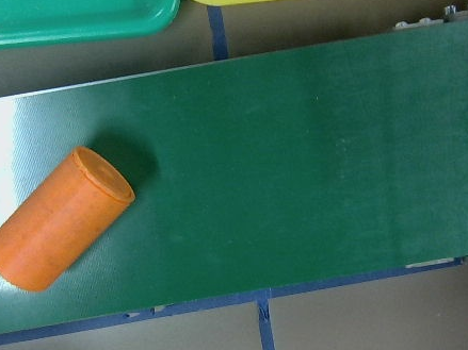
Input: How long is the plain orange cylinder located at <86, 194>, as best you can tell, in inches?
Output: around 3.5 inches
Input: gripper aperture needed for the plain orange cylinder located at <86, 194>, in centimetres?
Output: around 4.4 centimetres
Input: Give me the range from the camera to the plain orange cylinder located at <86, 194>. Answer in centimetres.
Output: around 27.9 centimetres
